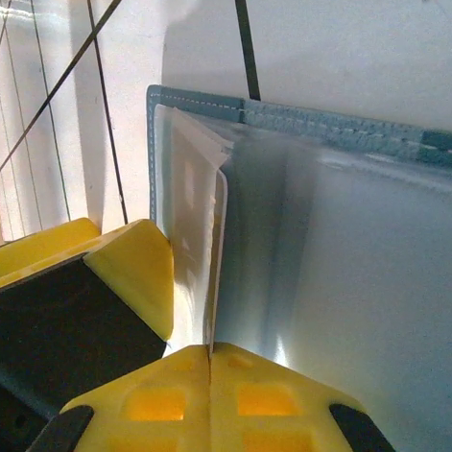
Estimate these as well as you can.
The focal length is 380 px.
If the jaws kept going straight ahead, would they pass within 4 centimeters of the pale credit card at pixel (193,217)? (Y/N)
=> Y.
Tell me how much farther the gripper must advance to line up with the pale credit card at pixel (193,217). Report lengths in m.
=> About 0.035 meters, forward only.
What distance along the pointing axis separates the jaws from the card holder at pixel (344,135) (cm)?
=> 1.3 centimeters ahead.
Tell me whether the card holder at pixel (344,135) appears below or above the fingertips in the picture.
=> The card holder at pixel (344,135) appears above the fingertips in the picture.
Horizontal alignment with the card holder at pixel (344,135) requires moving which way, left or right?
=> Easy: right.
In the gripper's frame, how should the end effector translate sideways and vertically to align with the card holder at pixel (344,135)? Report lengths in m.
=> The gripper should go 0.029 meters to the right and 0.054 meters up.
